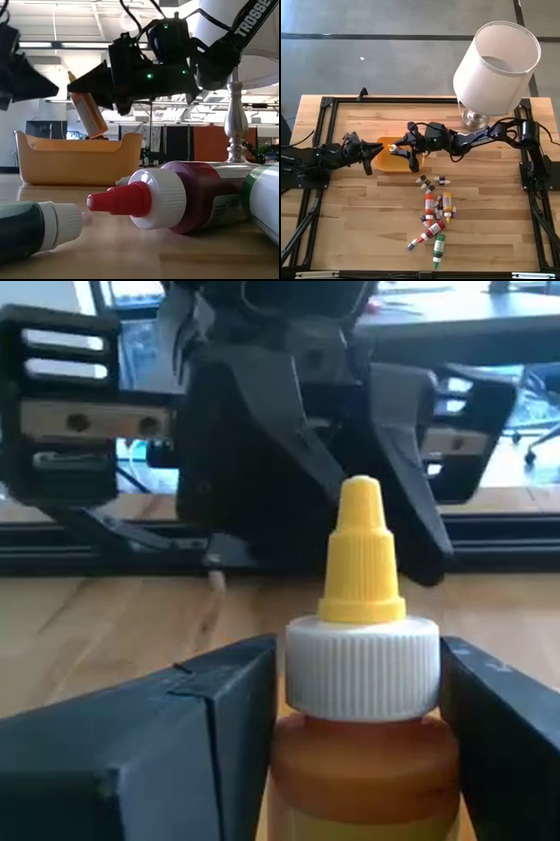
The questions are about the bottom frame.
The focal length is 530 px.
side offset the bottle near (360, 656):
Left: 0.003 m
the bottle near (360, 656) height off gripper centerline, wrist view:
Up: 0.012 m
